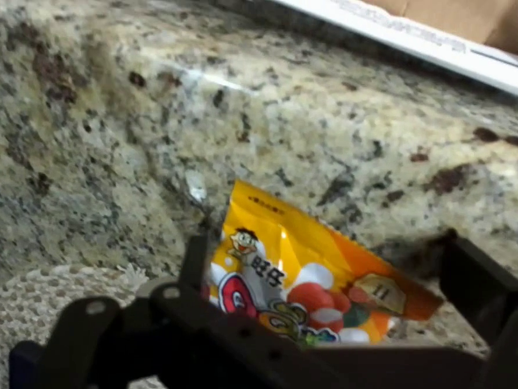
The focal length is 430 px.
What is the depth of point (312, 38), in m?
0.240
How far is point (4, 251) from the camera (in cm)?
26.5
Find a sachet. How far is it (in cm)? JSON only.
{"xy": [281, 250], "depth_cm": 17.1}
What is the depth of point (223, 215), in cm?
18.6
